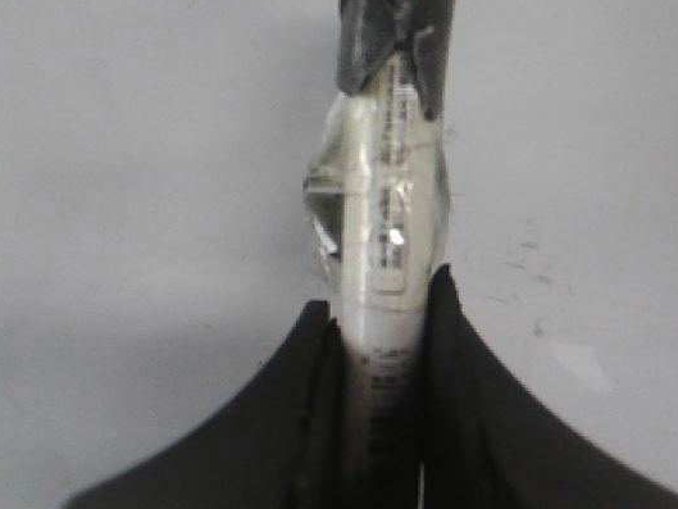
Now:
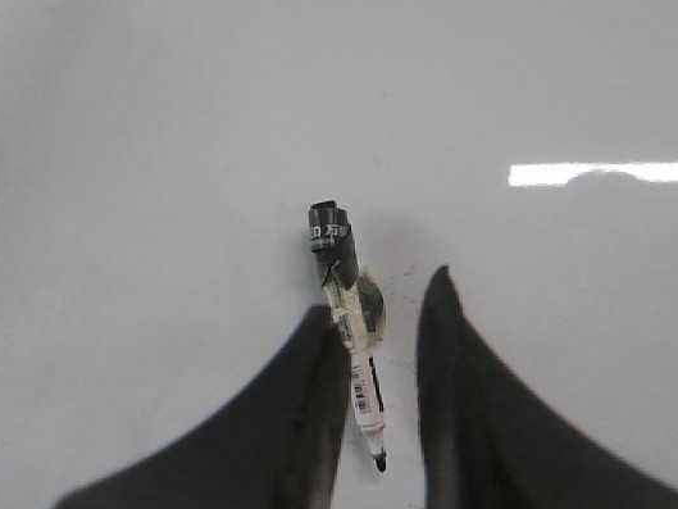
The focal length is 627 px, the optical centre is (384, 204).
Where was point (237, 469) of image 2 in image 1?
on the gripper
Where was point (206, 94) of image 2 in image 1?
out of view
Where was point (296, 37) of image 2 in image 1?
out of view
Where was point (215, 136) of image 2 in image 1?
out of view
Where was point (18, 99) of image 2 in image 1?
out of view
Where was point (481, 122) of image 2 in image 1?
out of view
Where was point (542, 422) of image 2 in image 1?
on the gripper
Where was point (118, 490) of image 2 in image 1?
on the gripper
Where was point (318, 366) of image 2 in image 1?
on the gripper
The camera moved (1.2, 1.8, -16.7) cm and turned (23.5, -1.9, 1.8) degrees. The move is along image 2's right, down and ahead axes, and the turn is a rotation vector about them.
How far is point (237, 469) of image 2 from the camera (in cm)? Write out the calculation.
Match in image 1: it moves with the camera, so can't triangulate
Depth ≈ 6.4 cm
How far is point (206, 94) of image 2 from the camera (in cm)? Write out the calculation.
Match in image 1: out of view, so can't triangulate
Depth ≈ 33.7 cm
